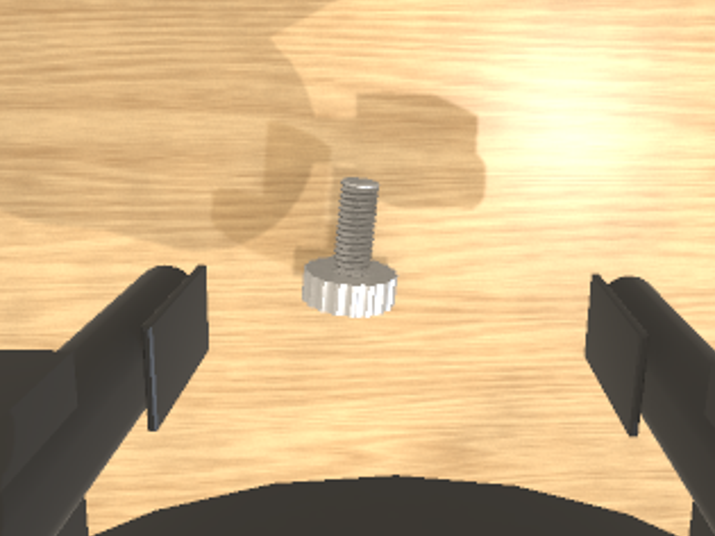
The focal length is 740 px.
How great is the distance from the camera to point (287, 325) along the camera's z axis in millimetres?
253

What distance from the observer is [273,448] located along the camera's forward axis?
26.7 cm

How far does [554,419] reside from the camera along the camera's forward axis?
0.852 feet

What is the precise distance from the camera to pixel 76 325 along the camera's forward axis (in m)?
0.256

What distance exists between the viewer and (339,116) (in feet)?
0.756

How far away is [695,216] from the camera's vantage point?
0.772 feet

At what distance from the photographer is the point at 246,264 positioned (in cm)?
24.7

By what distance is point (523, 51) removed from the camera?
0.222 meters

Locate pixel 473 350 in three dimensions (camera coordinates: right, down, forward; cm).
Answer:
(4.0, 2.8, 25.3)

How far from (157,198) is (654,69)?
0.530ft

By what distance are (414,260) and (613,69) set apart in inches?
3.46

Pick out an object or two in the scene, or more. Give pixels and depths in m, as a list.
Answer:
- bolt (352, 266): 0.225 m

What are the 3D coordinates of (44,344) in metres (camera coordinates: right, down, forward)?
(-0.102, 0.024, 0.258)
